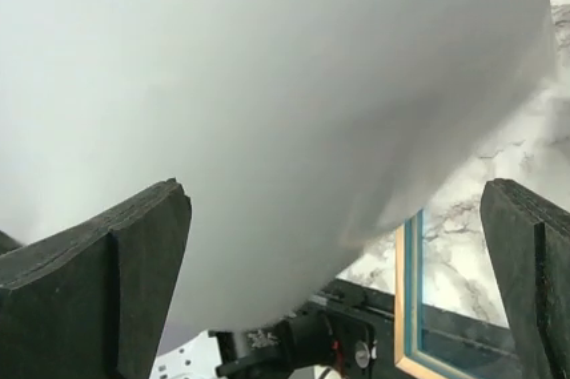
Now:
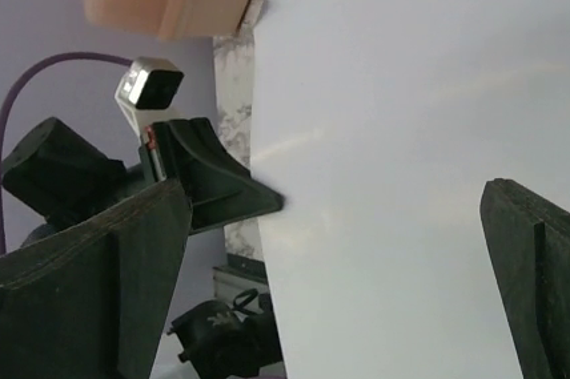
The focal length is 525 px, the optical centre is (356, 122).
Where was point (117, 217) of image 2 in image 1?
on the gripper
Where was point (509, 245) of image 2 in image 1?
on the gripper
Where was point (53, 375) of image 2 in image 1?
on the gripper
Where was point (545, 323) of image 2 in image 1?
on the gripper
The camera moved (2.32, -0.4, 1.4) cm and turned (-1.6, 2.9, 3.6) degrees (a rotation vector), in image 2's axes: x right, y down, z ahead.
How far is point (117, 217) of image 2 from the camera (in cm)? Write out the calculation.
Match in image 1: it moves with the camera, so can't triangulate
Depth ≈ 11.1 cm
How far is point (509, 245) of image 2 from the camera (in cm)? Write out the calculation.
Match in image 1: it moves with the camera, so can't triangulate
Depth ≈ 12.6 cm
